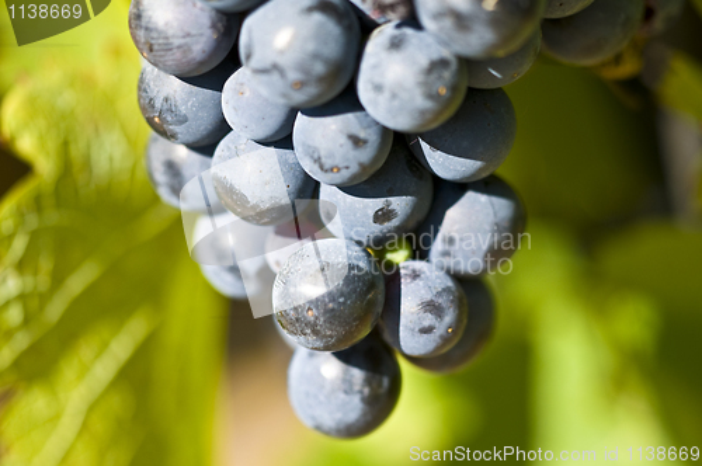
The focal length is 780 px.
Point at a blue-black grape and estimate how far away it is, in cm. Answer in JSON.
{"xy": [344, 388], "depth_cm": 9.5}
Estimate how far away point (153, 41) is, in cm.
7.9
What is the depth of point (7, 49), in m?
0.127
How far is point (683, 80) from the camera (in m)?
0.113
